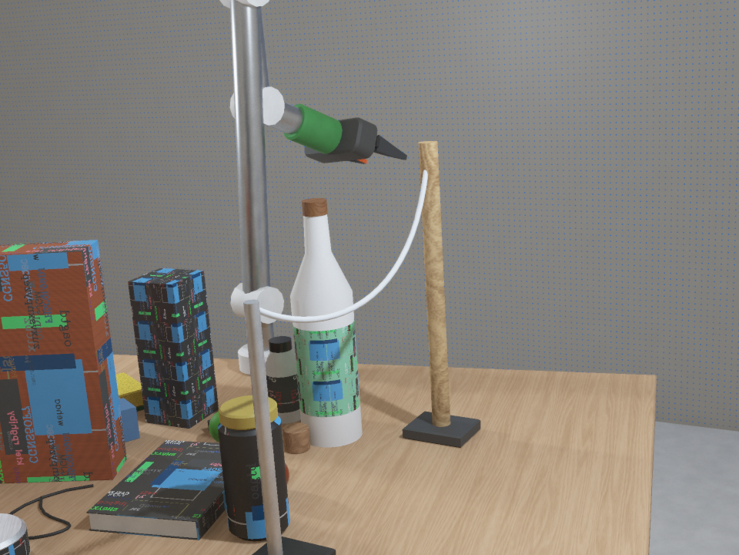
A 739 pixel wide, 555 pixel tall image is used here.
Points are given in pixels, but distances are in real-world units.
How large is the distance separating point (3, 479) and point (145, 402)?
21.4 centimetres

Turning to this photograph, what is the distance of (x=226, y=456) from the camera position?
100.5 cm

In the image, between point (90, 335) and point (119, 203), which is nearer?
point (90, 335)

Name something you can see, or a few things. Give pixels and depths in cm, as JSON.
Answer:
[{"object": "cylinder", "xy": [296, 438], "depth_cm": 121.8}, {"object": "box", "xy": [174, 347], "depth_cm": 129.8}]

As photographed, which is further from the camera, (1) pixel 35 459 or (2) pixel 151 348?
(2) pixel 151 348

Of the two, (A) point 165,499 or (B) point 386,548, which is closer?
(B) point 386,548

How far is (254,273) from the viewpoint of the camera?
1.476 meters

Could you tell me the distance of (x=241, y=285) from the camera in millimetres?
1510

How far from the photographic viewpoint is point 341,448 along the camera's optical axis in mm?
1233

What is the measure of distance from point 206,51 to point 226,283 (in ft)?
3.034

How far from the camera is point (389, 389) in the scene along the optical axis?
4.644ft

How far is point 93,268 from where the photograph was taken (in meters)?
1.153

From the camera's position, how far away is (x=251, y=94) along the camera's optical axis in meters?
1.424

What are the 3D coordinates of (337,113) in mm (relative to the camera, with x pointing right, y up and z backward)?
(-117, 598, -3679)

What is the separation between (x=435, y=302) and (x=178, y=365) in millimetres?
352

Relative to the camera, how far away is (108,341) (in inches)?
46.88

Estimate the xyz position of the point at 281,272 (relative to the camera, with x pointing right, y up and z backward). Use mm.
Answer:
(-348, 20, -3972)

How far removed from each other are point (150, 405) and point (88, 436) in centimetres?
17.2
